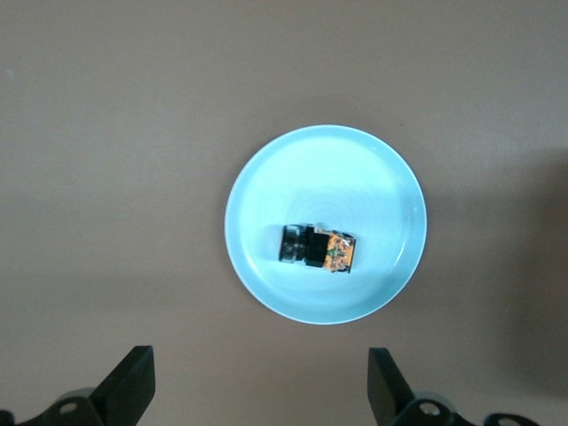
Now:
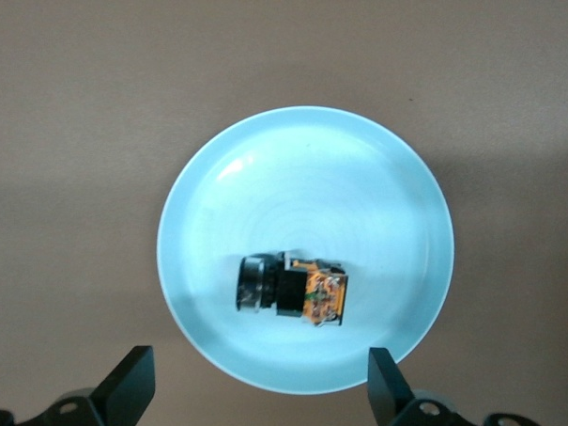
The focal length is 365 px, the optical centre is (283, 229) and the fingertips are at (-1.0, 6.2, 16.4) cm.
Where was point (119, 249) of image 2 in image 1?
[195, 218]
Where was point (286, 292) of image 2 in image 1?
[314, 248]
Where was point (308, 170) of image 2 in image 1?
[331, 168]
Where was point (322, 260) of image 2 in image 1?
[337, 231]
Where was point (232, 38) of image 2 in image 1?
[283, 75]
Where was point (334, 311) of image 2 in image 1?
[345, 263]
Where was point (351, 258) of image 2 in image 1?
[357, 231]
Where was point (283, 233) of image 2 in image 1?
[310, 211]
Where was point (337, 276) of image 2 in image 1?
[348, 239]
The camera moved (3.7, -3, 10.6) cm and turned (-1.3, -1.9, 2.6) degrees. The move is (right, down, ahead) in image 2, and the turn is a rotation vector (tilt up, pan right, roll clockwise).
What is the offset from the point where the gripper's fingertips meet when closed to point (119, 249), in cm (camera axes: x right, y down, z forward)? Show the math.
In image 1: (195, 218)
Lens distortion: small
Without the rotation = (195, 218) rotated by (1.3, 1.9, -2.6) degrees = (207, 214)
Disparity in x = 207 - 119 = 88 px
Pixels from centre = 207 - 283 = -76 px
Depth = (focal length * move right - pixels from centre * move ahead) / disparity = (365 * 3.7 - (-76) * 10.6) / 88 = (1350.5 - (-805.6)) / 88 = 2156.1 / 88 = 24.5 cm
Right of the camera = (x - centre x) * depth / focal length = (119 - 283) * 24.5 / 365 = -11.0 cm
Down from the camera = (y - centre y) * depth / focal length = (249 - 229) * 24.5 / 365 = 1.3 cm
From the fingertips = (right, down, depth) - fingertips = (-11.0, 1.3, 24.5) - (-1.0, 6.2, 16.4) = (-10.0, -4.9, 8.1) cm
Between the fingers? no
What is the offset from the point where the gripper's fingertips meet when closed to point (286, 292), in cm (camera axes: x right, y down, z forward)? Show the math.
In image 1: (314, 248)
Lens distortion: small
Without the rotation = (314, 248) rotated by (1.3, 1.9, -2.6) degrees = (327, 238)
Disparity in y = 238 - 292 = -54 px
Pixels from centre = 238 - 229 = 9 px
Depth = (focal length * move down - pixels from centre * move ahead) / disparity = (365 * (-3) - 9 * 10.6) / (-54) = (-1095 - 95.4) / (-54) = -1190.4 / (-54) = 22.0 cm
Right of the camera = (x - centre x) * depth / focal length = (286 - 283) * 22.0 / 365 = 0.2 cm
Down from the camera = (y - centre y) * depth / focal length = (292 - 229) * 22.0 / 365 = 3.8 cm
From the fingertips = (right, down, depth) - fingertips = (0.2, 3.8, 22.0) - (-1.0, 6.2, 16.4) = (1.2, -2.4, 5.6) cm
Between the fingers? no
